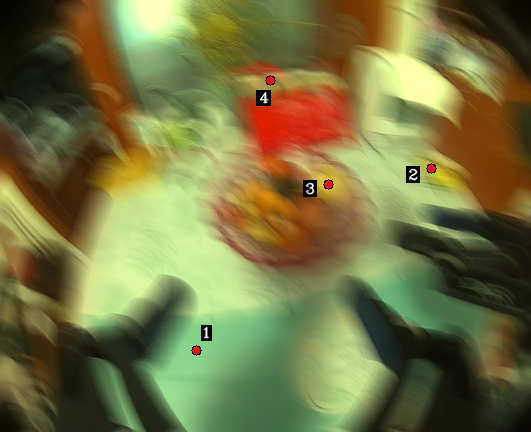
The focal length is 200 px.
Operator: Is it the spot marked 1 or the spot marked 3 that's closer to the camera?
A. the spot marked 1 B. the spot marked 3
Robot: A
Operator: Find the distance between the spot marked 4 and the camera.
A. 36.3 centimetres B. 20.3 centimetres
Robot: A
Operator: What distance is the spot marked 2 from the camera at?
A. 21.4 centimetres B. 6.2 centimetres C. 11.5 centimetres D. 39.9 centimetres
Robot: D
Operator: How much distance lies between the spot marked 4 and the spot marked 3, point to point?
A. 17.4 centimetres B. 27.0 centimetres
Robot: B
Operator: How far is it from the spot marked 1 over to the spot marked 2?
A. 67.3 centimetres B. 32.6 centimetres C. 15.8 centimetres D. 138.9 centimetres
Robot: A
